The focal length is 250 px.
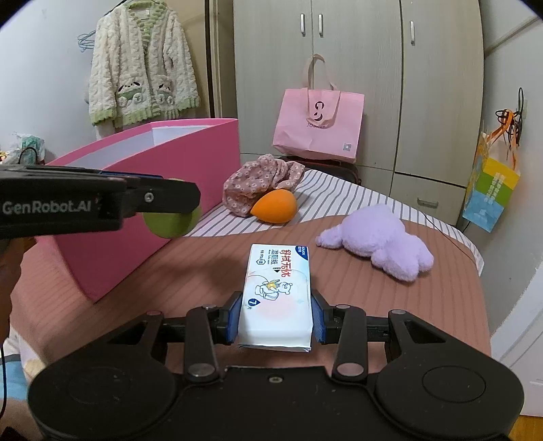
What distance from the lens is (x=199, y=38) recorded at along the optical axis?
940 millimetres

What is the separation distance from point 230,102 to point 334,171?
26.76 inches

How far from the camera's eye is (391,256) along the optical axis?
213mm

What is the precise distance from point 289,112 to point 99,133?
0.83 meters

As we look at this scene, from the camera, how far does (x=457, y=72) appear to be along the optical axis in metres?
0.60

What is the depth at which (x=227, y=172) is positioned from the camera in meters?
0.34

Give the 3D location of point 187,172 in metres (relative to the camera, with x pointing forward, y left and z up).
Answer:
(0.270, 0.099, 0.078)

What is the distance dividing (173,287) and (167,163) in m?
0.13

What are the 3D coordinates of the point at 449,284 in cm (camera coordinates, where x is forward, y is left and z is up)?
(21.4, -17.9, -4.4)

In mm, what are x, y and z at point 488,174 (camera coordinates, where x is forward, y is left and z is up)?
(443, -524, 162)

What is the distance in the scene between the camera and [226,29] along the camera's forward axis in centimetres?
95.9

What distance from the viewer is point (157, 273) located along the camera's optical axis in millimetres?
229

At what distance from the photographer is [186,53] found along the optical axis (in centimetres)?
93.3

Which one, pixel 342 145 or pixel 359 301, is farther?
pixel 342 145

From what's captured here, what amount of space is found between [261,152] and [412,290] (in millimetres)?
1012

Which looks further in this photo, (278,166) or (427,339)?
(278,166)

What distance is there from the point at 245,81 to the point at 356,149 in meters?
0.57

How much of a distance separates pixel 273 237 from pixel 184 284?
11.0cm

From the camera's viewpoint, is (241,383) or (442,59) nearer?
(241,383)

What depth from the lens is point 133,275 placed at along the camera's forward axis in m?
0.23

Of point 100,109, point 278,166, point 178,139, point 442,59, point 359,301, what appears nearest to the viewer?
point 359,301

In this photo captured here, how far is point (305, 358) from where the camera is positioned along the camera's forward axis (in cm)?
15.9

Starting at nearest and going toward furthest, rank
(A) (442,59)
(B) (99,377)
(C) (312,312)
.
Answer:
(B) (99,377) → (C) (312,312) → (A) (442,59)
